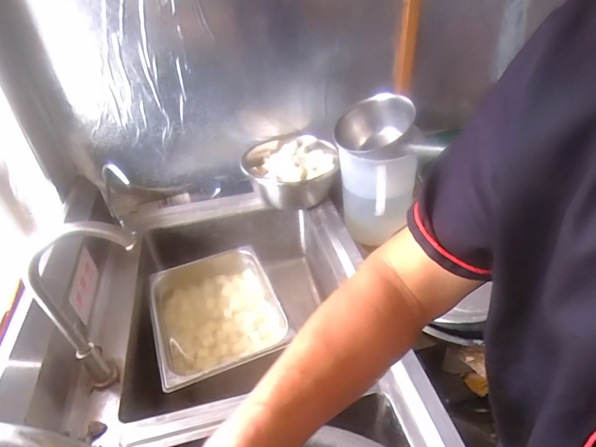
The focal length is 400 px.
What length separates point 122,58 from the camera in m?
0.902

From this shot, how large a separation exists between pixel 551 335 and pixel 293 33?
0.900 meters

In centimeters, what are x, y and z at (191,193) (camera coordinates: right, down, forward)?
(-30.0, -8.5, 111.7)

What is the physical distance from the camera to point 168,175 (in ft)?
3.643

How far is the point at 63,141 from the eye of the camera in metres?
0.958

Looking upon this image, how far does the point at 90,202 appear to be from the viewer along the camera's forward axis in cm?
90.3

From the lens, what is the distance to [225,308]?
93.3 cm

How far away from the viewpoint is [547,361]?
0.275m

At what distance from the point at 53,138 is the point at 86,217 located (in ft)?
0.711

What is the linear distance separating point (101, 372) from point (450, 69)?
111.7cm

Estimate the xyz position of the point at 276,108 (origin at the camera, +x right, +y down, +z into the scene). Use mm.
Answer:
(-59, -319, 1108)

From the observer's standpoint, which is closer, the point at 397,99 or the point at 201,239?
the point at 397,99

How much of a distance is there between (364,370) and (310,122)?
0.951m

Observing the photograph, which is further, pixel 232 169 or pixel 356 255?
pixel 232 169

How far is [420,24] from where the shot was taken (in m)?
1.010

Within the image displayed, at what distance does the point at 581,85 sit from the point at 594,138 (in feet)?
0.093

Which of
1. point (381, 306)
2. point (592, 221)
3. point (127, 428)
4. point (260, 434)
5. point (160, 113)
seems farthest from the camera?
point (160, 113)

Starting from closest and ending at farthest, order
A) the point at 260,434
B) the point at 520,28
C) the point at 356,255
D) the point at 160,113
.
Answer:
1. the point at 260,434
2. the point at 356,255
3. the point at 160,113
4. the point at 520,28

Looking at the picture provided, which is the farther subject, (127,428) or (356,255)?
(356,255)

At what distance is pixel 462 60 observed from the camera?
3.667 ft

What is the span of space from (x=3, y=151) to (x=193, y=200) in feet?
1.454

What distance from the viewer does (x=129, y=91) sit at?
37.23 inches

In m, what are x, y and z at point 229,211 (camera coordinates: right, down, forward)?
(-0.180, -0.032, 1.045)
